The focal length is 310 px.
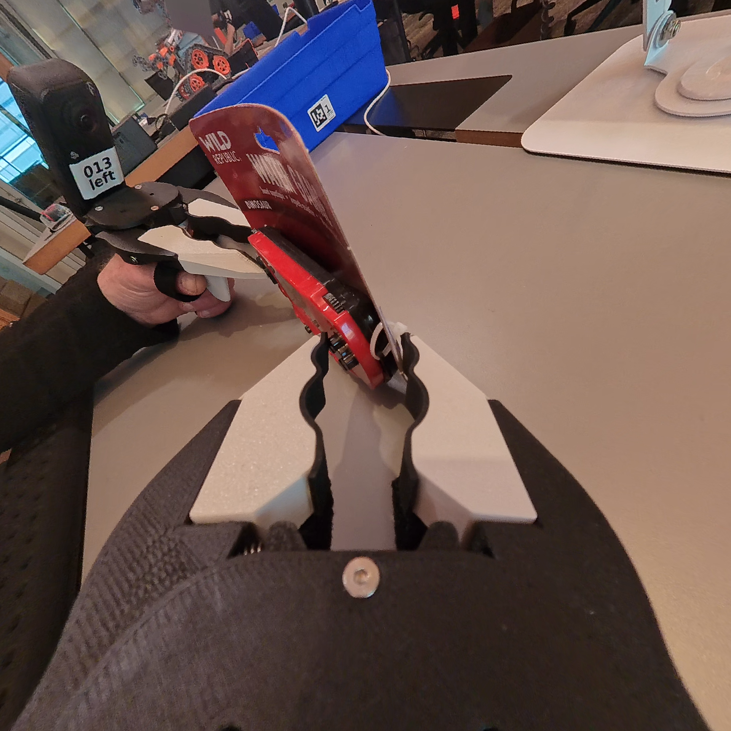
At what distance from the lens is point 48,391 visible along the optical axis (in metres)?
0.318

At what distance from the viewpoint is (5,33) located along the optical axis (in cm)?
374.8

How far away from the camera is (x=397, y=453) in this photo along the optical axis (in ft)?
0.584

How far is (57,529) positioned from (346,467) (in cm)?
25.9

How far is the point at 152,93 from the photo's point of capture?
15.821 ft

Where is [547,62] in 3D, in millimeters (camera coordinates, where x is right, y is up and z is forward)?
(196, 326, 330)

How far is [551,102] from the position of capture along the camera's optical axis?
0.289 m

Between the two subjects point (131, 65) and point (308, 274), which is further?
point (131, 65)

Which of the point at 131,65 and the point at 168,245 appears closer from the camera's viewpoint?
the point at 168,245

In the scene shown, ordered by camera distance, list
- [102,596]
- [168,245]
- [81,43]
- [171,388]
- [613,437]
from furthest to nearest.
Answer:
[81,43], [171,388], [168,245], [613,437], [102,596]

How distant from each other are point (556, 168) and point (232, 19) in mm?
3032

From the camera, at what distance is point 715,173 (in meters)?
0.183

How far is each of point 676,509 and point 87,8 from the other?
288.50 inches

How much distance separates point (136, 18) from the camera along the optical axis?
4.286 meters

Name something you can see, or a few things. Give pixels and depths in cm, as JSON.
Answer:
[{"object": "toy", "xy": [312, 288], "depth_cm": 15.5}, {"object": "card", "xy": [284, 185], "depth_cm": 15.4}]

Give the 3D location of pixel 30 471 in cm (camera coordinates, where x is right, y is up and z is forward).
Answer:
(-33.5, -10.6, 30.6)

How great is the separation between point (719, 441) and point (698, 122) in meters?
0.220

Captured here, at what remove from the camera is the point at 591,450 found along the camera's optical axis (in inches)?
5.48
